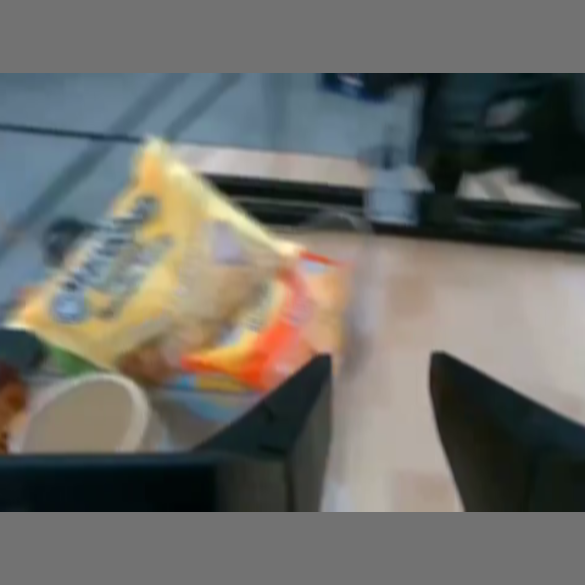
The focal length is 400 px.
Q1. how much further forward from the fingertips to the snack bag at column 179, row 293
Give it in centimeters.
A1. 14.6 cm in the pointing direction.

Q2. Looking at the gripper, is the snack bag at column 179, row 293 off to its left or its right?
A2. Going by the photo, left.

